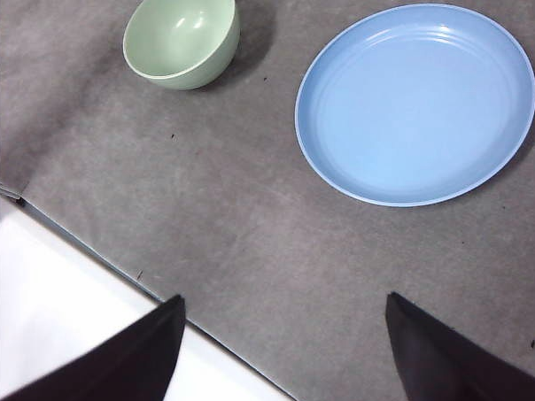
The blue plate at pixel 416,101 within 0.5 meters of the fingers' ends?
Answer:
yep
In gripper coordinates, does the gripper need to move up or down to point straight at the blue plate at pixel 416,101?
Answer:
up
